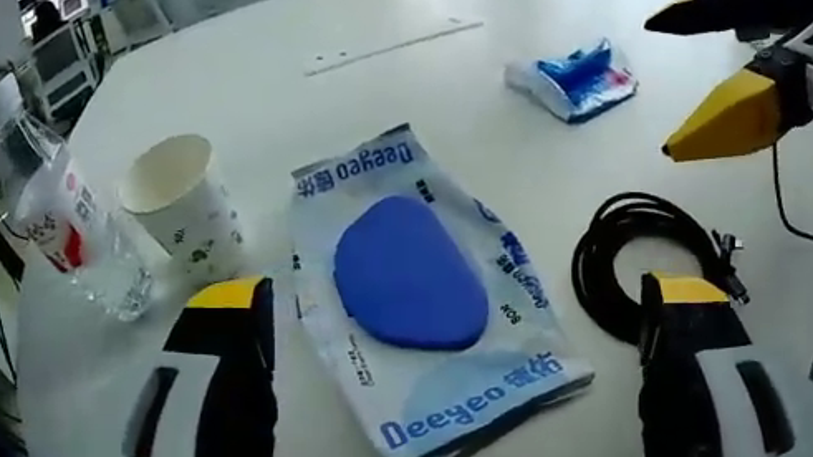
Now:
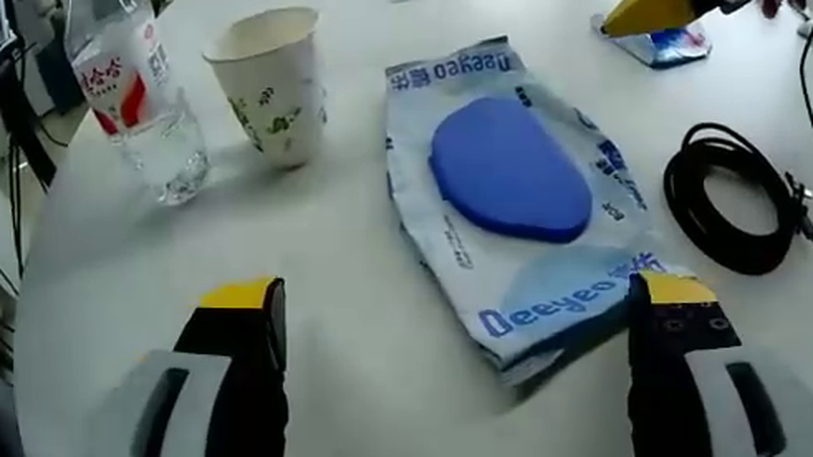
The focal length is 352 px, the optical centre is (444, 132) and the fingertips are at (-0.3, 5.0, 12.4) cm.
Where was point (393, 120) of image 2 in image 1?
[299, 234]
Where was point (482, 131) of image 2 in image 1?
[383, 238]
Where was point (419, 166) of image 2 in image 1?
[325, 282]
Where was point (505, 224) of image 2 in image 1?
[403, 339]
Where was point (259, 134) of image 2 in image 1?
[184, 263]
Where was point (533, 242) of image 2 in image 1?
[431, 353]
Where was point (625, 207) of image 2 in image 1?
[522, 308]
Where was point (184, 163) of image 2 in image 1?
[130, 282]
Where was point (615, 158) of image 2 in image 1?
[516, 252]
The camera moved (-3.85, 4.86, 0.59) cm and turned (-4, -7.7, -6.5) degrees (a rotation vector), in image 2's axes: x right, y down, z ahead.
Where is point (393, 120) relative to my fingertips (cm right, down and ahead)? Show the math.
Match in image 1: (299, 234)
Lens distortion: too large to triangulate
Depth by eye ≈ 21.9 cm
Right of the camera = (x - centre x) × depth / focal length = (393 - 444) × 21.9 / 352 = -3.2 cm
Down from the camera = (y - centre y) × depth / focal length = (120 - 132) × 21.9 / 352 = -0.7 cm
Offset = (right, down, depth) - fingertips = (-3.2, -0.7, 21.9) - (-0.3, 5.0, 12.4) = (-2.9, -5.7, 9.5) cm
Between the fingers? no
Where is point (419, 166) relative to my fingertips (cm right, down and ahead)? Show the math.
Match in image 1: (325, 282)
Lens distortion: too large to triangulate
Depth by eye ≈ 18.9 cm
Right of the camera = (x - centre x) × depth / focal length = (419 - 444) × 18.9 / 352 = -1.3 cm
Down from the camera = (y - centre y) × depth / focal length = (166 - 132) × 18.9 / 352 = 1.8 cm
Offset = (right, down, depth) - fingertips = (-1.3, 1.8, 18.9) - (-0.3, 5.0, 12.4) = (-1.0, -3.2, 6.5) cm
Between the fingers? no
